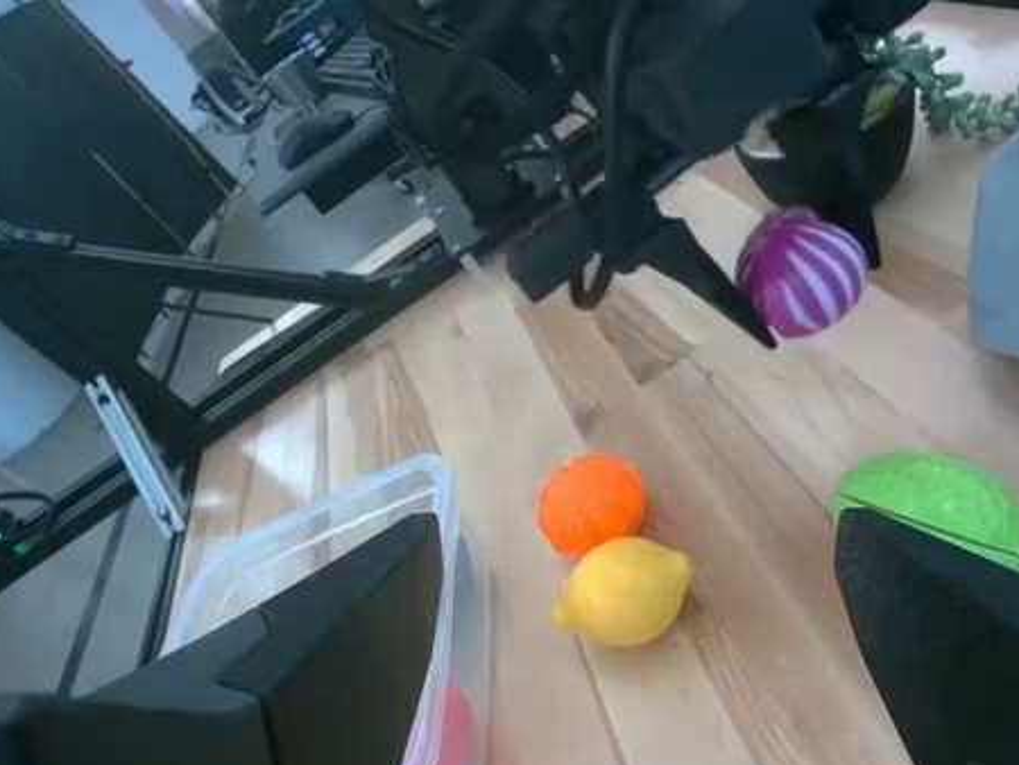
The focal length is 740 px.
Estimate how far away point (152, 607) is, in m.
0.540
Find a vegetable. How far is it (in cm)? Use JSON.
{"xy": [800, 272], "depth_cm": 28.4}
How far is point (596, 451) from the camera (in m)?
0.412
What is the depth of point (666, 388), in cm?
41.8
